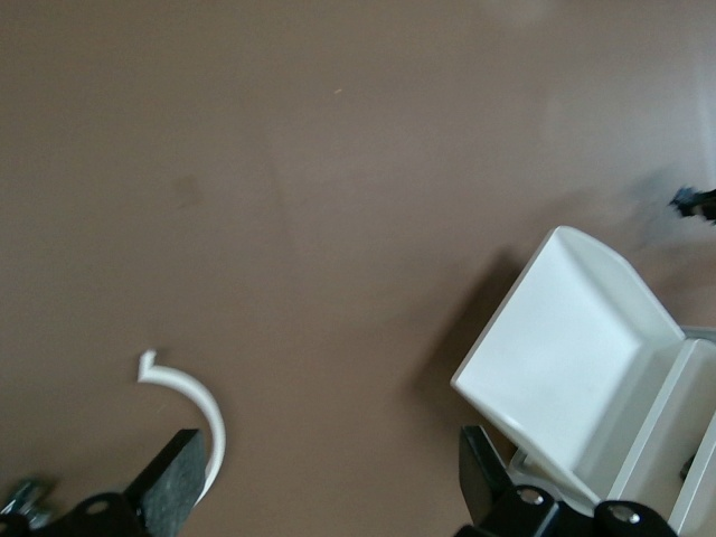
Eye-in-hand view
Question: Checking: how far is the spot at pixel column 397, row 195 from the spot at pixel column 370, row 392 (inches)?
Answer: 9.8 in.

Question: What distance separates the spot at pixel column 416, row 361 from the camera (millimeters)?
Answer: 566 mm.

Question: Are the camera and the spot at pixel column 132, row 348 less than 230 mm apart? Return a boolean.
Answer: False

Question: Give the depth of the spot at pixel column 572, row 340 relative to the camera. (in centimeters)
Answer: 58.4 cm.

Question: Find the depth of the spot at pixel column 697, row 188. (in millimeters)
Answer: 820 mm.

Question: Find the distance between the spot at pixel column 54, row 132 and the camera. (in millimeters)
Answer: 403 mm.

